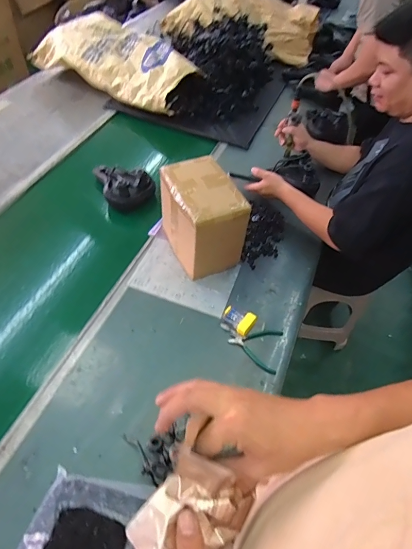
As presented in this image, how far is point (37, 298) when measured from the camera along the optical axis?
98.9 cm

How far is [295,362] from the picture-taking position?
1.640 meters

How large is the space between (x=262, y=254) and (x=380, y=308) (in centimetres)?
98.3

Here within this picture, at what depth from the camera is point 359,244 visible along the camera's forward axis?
1.065 metres

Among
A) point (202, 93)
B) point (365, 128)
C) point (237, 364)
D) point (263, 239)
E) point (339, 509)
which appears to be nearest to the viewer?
point (339, 509)

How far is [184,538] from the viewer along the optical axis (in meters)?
0.336

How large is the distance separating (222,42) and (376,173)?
110.2cm

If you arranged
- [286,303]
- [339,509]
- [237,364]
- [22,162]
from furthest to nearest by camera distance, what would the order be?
[22,162], [286,303], [237,364], [339,509]

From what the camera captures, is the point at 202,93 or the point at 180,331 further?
the point at 202,93

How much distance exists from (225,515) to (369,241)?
35.64 inches

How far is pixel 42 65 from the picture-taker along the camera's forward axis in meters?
1.678

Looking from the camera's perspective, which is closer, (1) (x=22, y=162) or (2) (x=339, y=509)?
(2) (x=339, y=509)

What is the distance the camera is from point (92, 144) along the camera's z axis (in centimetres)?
145.7

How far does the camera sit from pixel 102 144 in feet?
4.878

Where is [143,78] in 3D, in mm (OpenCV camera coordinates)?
(-264, -830, 1480)

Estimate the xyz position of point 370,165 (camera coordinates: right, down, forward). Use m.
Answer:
(0.491, -0.328, 1.049)

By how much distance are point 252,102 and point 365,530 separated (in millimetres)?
1700

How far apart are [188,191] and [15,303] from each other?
1.877 feet

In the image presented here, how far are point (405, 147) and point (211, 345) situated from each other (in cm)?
78.2

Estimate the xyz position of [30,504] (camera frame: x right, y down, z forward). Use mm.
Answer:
(-352, 463, 703)

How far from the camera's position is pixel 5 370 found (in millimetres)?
877

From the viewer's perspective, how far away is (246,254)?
112.5 cm
